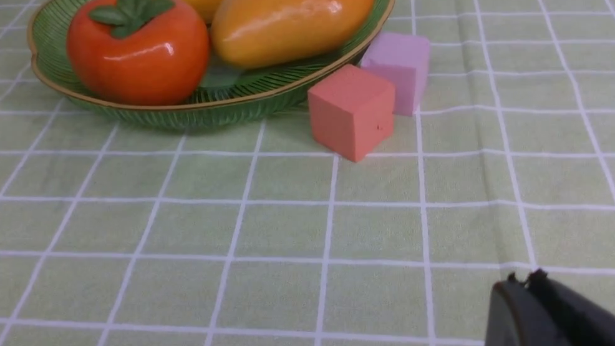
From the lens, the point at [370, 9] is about 380 mm away.
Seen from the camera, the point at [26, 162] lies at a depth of 351 mm.
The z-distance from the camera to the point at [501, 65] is 381 mm.
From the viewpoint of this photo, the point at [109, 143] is 358 mm away.
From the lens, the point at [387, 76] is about 336 mm away.
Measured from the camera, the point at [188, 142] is 352 mm away.
